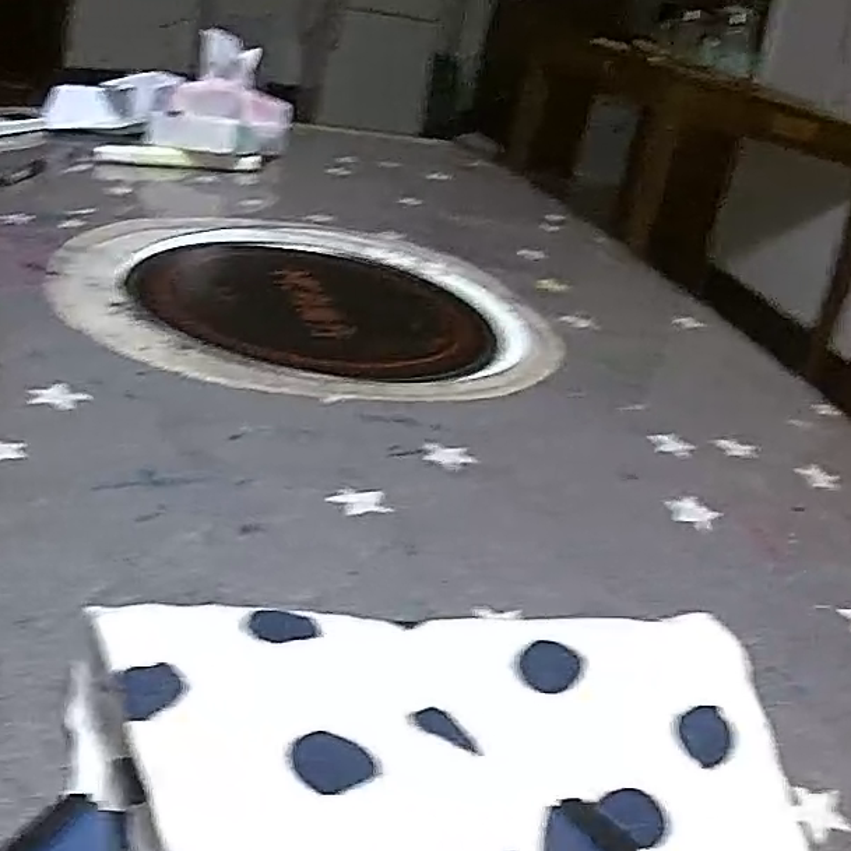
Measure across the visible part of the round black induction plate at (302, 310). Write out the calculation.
True span ≈ 23.5 cm
Edges: (127, 277), (497, 344)
Span in the image = √((497 - 127)² + (344 - 277)²) = 376 px
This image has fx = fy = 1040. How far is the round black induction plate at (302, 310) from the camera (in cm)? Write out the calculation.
Depth = focal length × true span / span in the image = 1040 × 23.5 / 376 = 65.0 cm
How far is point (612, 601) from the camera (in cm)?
40.0
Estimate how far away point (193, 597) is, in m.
0.358
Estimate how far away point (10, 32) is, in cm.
428.5
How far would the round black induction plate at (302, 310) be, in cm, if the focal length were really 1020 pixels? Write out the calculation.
Depth = focal length × true span / span in the image = 1020 × 23.5 / 376 = 63.8 cm
